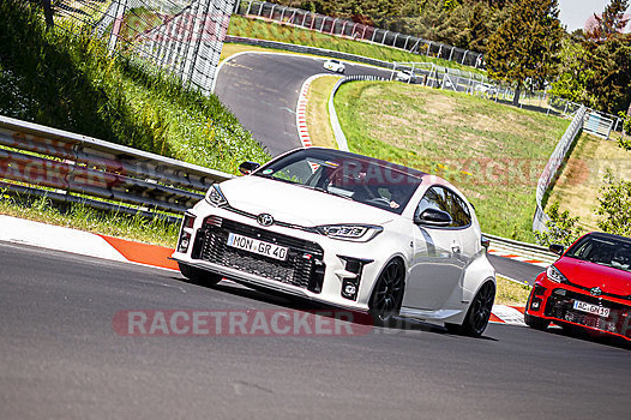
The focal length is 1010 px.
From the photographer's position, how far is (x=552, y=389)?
842cm

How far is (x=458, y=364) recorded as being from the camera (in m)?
8.57

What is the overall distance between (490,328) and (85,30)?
850cm

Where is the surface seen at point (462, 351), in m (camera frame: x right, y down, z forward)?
(1.38, 1.32, 9.53)

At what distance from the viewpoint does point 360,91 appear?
2503 inches

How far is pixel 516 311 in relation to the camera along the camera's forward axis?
667 inches

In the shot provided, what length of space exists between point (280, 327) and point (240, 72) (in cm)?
4956

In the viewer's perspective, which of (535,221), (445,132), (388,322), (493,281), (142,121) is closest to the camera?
(388,322)

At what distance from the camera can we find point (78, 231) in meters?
11.3

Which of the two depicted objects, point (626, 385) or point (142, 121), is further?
point (142, 121)

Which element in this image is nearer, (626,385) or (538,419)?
(538,419)

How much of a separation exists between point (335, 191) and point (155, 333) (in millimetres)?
3414

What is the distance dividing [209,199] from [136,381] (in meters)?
3.91

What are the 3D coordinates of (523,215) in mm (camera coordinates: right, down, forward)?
(9694, 249, 47486)

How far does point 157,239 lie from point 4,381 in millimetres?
8049

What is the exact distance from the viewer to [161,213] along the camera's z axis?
44.5 feet

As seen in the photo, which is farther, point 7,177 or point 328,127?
point 328,127

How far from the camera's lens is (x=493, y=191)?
51416mm

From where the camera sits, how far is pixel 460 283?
35.2 ft

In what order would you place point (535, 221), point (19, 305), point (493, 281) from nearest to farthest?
point (19, 305)
point (493, 281)
point (535, 221)

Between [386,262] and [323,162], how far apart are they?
170 centimetres

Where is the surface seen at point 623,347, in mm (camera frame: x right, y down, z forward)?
(4289, 1917, 14295)

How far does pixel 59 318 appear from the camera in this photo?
6.33 meters
